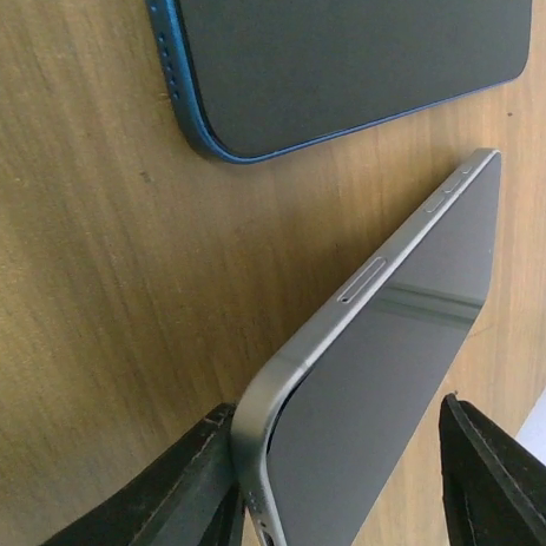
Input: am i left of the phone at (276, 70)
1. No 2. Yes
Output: 1.
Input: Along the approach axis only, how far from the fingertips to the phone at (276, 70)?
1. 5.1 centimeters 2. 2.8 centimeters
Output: 2.
